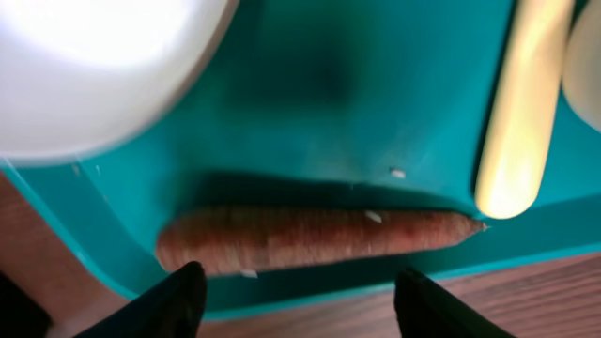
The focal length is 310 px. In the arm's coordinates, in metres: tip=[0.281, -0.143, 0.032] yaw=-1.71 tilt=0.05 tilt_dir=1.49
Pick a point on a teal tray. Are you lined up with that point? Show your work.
Teal tray: pixel (357, 113)
Going straight down, the gripper lands at: (304, 216)
Offset right in the image: about 0.018 m
Offset up in the image: about 0.042 m
Image right, in the arm's axes = (cos(yaw), sin(yaw)) = (cos(-1.71), sin(-1.71)) = (-0.139, -0.990)
Image up, in the arm's axes = (-sin(yaw), cos(yaw)) = (0.990, -0.139)
Move = offset right * image right + offset up * image up = 0.018 * (-0.139, -0.990) + 0.042 * (0.990, -0.139) = (0.039, -0.024) m
Target = tip + move = (0.281, -0.143) + (0.039, -0.024) = (0.320, -0.167) m
Distance to move = sqrt(0.039^2 + (-0.024)^2) = 0.046 m
Lined up (within 0.02 m)? 0.046 >= 0.02, so no
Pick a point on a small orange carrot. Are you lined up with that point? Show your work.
Small orange carrot: pixel (315, 238)
Going straight down, the gripper lands at: (304, 216)
Offset right in the image: about 0.005 m
Offset up in the image: about -0.007 m
Image right, in the arm's axes = (cos(yaw), sin(yaw)) = (cos(-1.71), sin(-1.71)) = (-0.139, -0.990)
Image up, in the arm's axes = (-sin(yaw), cos(yaw)) = (0.990, -0.139)
Move = offset right * image right + offset up * image up = 0.005 * (-0.139, -0.990) + (-0.007) * (0.990, -0.139) = (-0.008, -0.004) m
Target = tip + move = (0.281, -0.143) + (-0.008, -0.004) = (0.273, -0.147) m
Distance to move = sqrt((-0.008)^2 + (-0.004)^2) = 0.009 m
Lined up (within 0.02 m)? 0.009 < 0.02, so yes
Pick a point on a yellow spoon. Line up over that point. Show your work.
Yellow spoon: pixel (521, 113)
Going straight down, the gripper lands at: (304, 216)
Offset right in the image: about 0.071 m
Offset up in the image: about 0.045 m
Image right, in the arm's axes = (cos(yaw), sin(yaw)) = (cos(-1.71), sin(-1.71)) = (-0.139, -0.990)
Image up, in the arm's axes = (-sin(yaw), cos(yaw)) = (0.990, -0.139)
Move = offset right * image right + offset up * image up = 0.071 * (-0.139, -0.990) + 0.045 * (0.990, -0.139) = (0.035, -0.077) m
Target = tip + move = (0.281, -0.143) + (0.035, -0.077) = (0.316, -0.220) m
Distance to move = sqrt(0.035^2 + (-0.077)^2) = 0.085 m
Lined up to begin with (within 0.02 m)? 0.085 >= 0.02, so no
